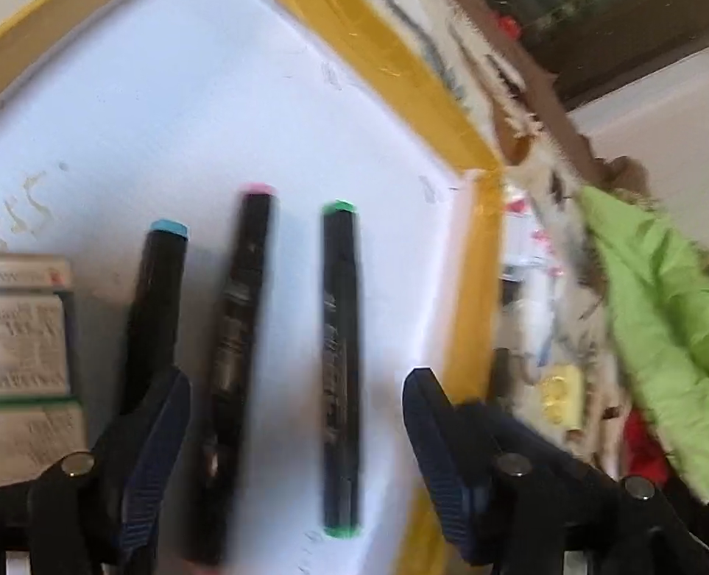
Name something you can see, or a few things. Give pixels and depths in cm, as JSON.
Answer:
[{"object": "small box", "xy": [10, 340], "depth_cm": 8.1}]

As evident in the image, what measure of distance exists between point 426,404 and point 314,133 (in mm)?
157

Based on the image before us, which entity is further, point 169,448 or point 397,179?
point 397,179

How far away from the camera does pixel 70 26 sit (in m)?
0.12

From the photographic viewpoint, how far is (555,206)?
52.1 cm

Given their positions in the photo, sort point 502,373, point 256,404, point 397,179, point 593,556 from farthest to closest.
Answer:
point 502,373
point 397,179
point 256,404
point 593,556

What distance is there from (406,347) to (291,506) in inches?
4.01

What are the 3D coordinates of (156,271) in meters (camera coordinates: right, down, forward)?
(-0.061, -0.004, 0.131)

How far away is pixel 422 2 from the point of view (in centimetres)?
37.6

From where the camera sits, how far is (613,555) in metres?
0.06

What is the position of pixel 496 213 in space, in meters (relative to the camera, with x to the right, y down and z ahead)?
(0.085, -0.042, 0.256)

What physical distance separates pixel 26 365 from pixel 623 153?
4.436ft

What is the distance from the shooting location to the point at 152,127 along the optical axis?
0.15 metres

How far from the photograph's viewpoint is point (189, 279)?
154 millimetres

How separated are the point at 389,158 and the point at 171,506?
209 mm

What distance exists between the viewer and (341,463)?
0.17 meters

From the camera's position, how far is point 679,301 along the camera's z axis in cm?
53.1

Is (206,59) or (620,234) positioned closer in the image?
(206,59)
